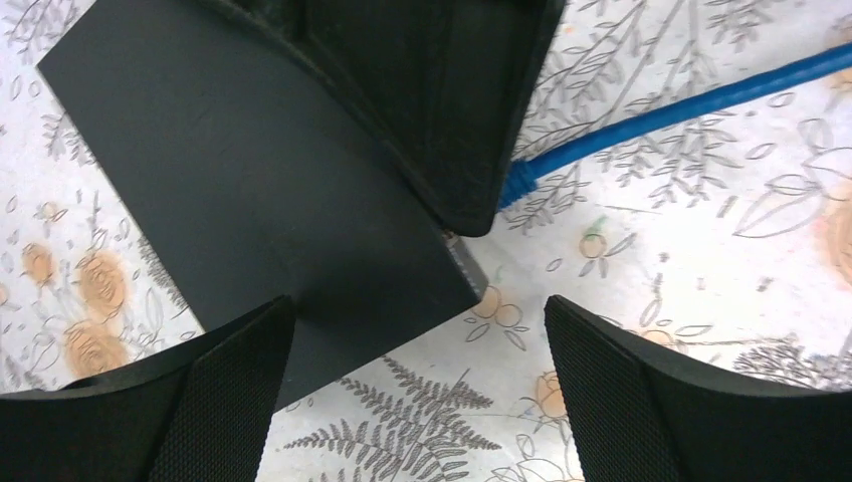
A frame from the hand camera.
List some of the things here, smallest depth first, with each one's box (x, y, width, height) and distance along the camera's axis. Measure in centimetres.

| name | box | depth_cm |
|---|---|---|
| black plastic part | [200, 0, 365, 236] | 10.7 |
| blue cable | [499, 43, 353, 166] | 13.8 |
| black plastic part | [39, 0, 445, 408] | 15.0 |

